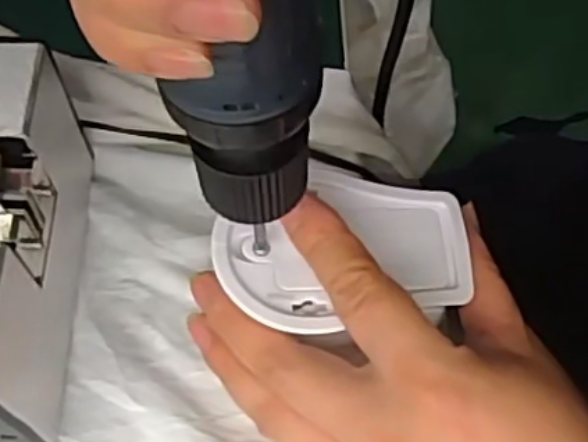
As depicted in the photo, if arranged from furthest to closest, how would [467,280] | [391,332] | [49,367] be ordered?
1. [49,367]
2. [467,280]
3. [391,332]

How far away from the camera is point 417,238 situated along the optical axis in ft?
0.948

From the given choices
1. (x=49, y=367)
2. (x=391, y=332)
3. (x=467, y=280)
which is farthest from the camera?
(x=49, y=367)

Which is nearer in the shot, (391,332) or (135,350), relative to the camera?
(391,332)

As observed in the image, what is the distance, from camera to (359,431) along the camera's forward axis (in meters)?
0.251

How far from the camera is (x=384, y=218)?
0.291 meters

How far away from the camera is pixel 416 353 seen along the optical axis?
244mm

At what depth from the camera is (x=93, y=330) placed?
1.042 feet

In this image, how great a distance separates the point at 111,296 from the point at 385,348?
13.0 cm

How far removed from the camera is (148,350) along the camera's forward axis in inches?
12.47

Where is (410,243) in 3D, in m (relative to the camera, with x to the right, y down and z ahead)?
(0.042, 0.008, 0.288)

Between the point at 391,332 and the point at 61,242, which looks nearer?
the point at 391,332

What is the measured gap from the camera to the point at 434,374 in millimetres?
241

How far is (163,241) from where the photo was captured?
1.088 ft

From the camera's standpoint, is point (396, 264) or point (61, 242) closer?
point (396, 264)

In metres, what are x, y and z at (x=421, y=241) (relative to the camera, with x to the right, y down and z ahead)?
(0.046, 0.007, 0.289)

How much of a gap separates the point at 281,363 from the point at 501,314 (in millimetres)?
79

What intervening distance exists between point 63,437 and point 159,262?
0.247 ft

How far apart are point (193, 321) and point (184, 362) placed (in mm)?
25

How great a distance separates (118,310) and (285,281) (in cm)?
8.5

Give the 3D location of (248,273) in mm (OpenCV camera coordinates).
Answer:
(-15, 18, 275)

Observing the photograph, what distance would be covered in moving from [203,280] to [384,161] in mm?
111

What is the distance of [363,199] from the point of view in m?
0.293
